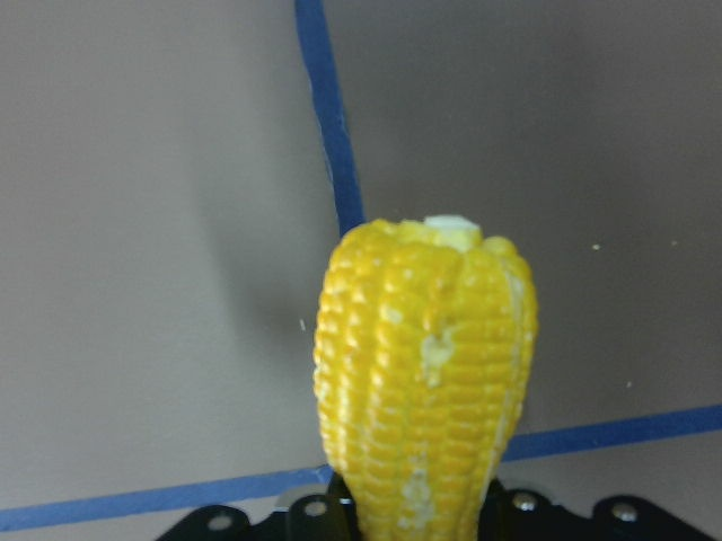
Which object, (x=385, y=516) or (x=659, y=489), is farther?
(x=659, y=489)

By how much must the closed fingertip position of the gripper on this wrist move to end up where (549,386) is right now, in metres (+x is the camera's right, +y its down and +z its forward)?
(0.056, -0.015, 0.034)

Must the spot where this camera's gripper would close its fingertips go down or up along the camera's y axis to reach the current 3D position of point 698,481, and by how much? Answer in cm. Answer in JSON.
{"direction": "down", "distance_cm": 2.1}

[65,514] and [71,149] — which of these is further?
[65,514]

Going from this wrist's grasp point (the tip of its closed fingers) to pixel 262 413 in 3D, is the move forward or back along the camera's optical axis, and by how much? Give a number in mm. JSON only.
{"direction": "forward", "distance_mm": 43}

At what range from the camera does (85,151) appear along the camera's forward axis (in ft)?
0.627

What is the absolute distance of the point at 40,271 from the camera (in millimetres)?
199

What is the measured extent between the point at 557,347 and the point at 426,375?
0.103m

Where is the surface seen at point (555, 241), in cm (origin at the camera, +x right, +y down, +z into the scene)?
(6.8, -1.1, 18.6)

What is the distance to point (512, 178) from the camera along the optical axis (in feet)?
0.601

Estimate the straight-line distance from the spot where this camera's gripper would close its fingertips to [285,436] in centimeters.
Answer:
6.2

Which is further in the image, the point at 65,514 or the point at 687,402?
the point at 65,514

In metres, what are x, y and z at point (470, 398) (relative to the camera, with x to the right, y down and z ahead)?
(0.022, 0.026, 0.108)

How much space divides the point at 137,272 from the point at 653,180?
0.619 ft

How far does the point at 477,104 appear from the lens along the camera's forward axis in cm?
18.0

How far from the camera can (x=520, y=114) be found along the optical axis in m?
0.179

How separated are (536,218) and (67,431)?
199mm

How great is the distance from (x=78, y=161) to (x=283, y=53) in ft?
0.280

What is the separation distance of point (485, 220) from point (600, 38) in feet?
0.230

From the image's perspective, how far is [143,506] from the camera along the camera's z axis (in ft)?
0.697

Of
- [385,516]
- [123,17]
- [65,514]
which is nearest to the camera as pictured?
[385,516]

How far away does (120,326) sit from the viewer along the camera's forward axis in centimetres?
20.1

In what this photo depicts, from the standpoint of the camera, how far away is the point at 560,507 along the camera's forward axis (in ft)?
0.364

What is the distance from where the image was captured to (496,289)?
0.106m

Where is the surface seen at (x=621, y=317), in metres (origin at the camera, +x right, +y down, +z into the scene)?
(0.092, 0.016, 0.188)

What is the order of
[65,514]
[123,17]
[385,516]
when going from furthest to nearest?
[65,514] > [123,17] > [385,516]

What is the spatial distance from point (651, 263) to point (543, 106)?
67 millimetres
